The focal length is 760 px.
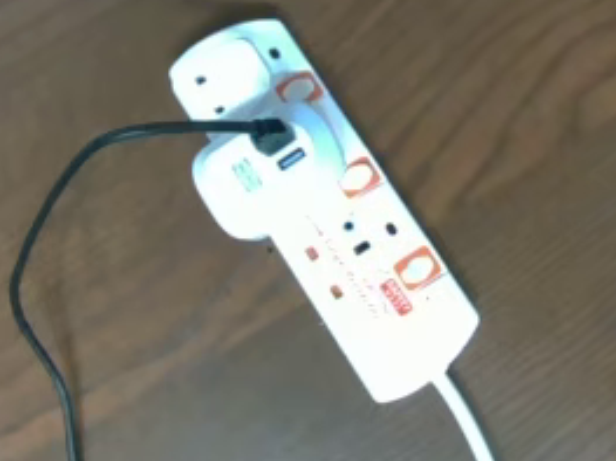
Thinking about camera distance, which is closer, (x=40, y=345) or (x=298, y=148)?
(x=298, y=148)

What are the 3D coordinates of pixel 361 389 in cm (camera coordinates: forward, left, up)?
(40.0, -2.7, -8.2)

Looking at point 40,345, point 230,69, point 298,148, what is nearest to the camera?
point 298,148

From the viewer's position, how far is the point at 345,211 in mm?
381

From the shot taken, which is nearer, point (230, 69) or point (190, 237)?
point (230, 69)

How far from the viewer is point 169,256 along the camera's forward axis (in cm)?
41.4

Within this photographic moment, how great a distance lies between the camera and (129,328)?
41.2 centimetres

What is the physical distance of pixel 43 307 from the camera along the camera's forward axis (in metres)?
0.42

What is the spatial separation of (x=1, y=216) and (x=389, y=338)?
0.747ft

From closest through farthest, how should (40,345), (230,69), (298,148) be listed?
1. (298,148)
2. (230,69)
3. (40,345)

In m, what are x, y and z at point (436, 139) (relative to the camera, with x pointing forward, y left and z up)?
(0.407, -0.068, 0.049)

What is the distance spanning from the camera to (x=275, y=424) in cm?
40.2

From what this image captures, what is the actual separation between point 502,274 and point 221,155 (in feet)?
0.52

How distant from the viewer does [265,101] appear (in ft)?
1.26

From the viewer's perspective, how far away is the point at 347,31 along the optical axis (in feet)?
1.36

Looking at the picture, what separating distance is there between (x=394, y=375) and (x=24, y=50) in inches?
10.90

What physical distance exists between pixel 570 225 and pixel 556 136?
0.05m

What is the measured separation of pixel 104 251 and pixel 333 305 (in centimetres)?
13.3

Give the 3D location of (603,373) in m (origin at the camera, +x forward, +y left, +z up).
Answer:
(0.391, -0.147, -0.071)

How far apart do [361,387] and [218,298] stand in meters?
0.09

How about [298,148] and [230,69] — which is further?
[230,69]

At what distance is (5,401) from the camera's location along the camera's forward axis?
0.41 meters

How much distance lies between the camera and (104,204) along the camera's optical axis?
41.9 centimetres
